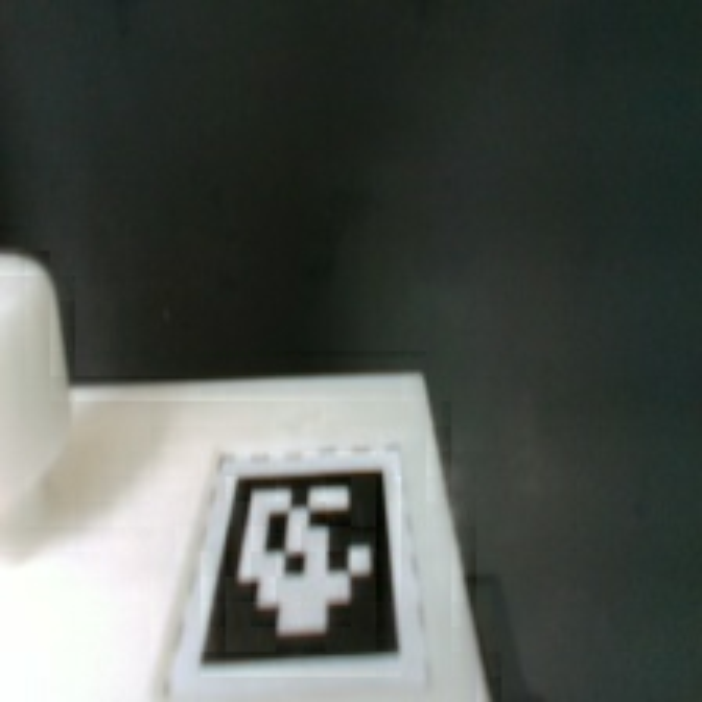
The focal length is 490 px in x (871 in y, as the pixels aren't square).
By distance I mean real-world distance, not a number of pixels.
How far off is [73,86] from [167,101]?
0.022 m

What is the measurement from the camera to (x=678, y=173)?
123 millimetres

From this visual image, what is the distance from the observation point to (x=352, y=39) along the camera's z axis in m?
0.114

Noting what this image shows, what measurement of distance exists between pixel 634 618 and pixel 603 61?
0.098 meters

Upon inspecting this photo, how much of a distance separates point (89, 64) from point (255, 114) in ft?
0.125

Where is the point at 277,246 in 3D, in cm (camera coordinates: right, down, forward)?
(-2.0, -1.4, 12.5)

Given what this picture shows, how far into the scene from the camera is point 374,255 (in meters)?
0.126

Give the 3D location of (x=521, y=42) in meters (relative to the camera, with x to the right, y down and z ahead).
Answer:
(0.038, -0.040, 0.115)

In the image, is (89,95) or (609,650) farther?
(609,650)

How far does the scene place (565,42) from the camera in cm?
11.5

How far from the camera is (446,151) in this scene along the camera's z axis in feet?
0.395

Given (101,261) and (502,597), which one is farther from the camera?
(502,597)

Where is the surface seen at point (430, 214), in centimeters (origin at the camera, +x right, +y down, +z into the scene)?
(1.9, -1.8, 12.4)

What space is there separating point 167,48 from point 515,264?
0.089 metres

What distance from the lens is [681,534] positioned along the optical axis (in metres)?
0.148

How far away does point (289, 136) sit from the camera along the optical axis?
119 millimetres

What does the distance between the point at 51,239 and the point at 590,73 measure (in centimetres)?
13.3

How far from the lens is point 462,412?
13.7 cm

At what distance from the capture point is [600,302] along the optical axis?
0.130 meters

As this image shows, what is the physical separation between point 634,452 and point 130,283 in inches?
5.50

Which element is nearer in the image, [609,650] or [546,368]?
[546,368]
